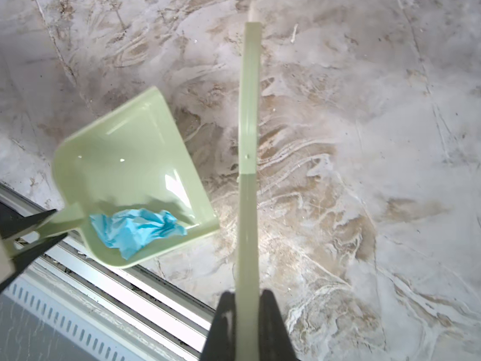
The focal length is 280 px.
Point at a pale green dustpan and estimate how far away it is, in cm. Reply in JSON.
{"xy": [122, 164], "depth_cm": 26.4}
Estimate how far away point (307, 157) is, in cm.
30.2
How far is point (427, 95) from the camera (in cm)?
27.3
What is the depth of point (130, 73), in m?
0.344
